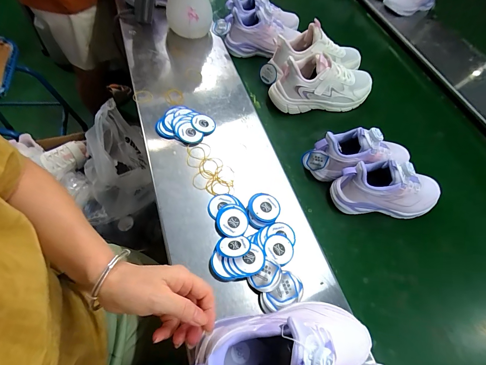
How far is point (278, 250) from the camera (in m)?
0.428
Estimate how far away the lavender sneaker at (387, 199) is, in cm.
50.0
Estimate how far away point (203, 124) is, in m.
0.540
